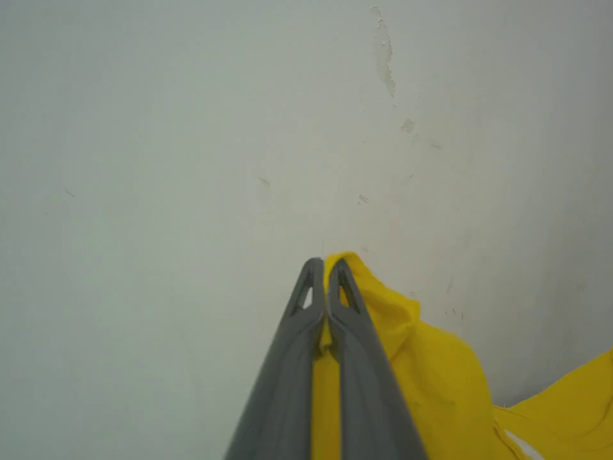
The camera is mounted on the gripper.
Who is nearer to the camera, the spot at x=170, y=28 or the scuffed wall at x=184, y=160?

spot at x=170, y=28

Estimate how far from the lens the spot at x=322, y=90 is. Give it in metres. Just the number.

0.346

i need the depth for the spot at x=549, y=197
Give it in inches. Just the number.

16.4

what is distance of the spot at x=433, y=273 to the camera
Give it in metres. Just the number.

0.442

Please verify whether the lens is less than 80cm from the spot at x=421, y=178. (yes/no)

yes

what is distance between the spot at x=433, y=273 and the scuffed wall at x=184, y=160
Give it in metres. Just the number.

0.354

